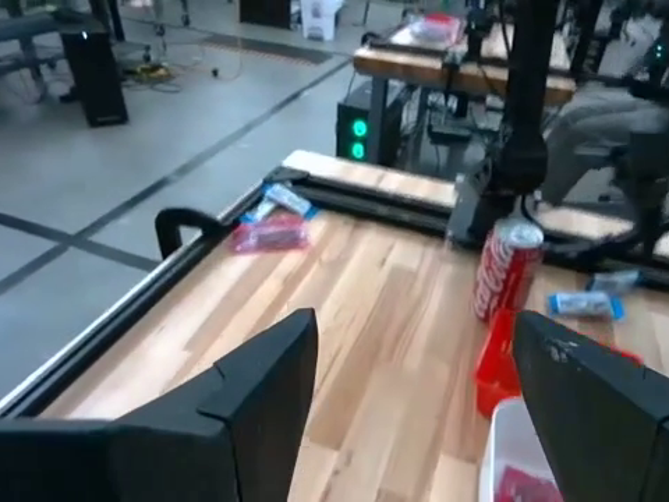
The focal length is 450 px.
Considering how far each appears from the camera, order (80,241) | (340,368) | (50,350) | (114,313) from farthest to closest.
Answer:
1. (80,241)
2. (50,350)
3. (114,313)
4. (340,368)

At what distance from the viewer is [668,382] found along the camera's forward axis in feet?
0.215

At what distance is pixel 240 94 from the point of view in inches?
151.50

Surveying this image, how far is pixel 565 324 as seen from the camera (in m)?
0.542

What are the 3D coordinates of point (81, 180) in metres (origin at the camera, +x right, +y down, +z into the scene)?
(-1.385, -0.387, 2.624)

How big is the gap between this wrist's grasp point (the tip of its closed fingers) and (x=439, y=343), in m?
0.433

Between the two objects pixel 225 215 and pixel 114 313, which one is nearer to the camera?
pixel 114 313

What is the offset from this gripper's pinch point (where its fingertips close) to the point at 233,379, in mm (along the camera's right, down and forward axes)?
(-36, 0, -37)

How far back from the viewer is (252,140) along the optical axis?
3138 millimetres

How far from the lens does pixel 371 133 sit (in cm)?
190.8

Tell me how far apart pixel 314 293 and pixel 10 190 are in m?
2.570

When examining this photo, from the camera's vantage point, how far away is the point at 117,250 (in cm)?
211.6

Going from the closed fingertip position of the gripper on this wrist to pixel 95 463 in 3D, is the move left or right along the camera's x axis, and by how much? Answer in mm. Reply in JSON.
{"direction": "left", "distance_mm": 39}

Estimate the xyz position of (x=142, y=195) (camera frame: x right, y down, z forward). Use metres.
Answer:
(-1.009, -0.292, 2.503)

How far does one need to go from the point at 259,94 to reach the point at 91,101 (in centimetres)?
126.2

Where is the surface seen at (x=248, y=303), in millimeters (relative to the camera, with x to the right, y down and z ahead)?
(-104, 65, 571)

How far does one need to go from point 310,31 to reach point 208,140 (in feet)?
10.042

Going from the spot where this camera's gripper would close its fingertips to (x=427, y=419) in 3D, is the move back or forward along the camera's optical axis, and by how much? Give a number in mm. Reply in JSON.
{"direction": "forward", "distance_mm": 332}

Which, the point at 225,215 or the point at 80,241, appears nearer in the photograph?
the point at 225,215

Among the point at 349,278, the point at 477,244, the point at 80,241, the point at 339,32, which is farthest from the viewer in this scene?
the point at 339,32

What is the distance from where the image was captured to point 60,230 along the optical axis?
7.316 feet

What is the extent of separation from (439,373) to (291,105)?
11.466 ft

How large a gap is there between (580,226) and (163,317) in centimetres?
64.1

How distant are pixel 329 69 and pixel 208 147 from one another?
2098 mm

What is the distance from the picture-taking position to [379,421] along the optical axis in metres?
0.439

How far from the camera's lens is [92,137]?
10.126 feet

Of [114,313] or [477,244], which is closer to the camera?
[114,313]
